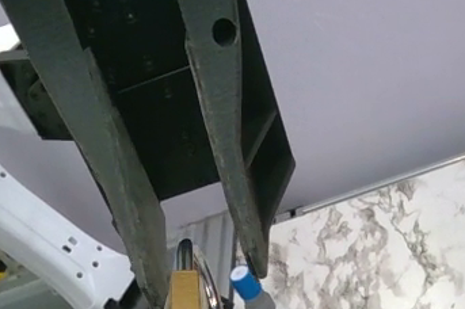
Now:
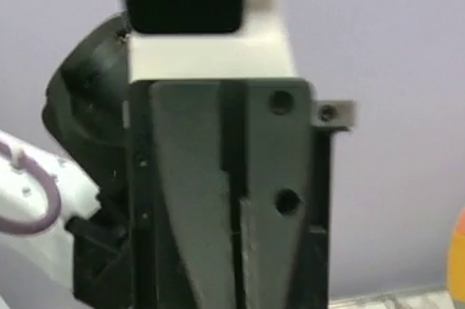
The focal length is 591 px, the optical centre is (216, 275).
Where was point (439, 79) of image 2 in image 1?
out of view
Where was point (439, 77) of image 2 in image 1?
out of view
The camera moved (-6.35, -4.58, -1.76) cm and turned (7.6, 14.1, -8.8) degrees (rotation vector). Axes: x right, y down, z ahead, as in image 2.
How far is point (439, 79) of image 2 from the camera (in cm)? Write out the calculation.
Match in image 1: out of view, so can't triangulate
Depth by eye: about 67.7 cm
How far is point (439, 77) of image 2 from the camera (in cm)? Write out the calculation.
Match in image 1: out of view, so can't triangulate
Depth by eye: about 67.6 cm
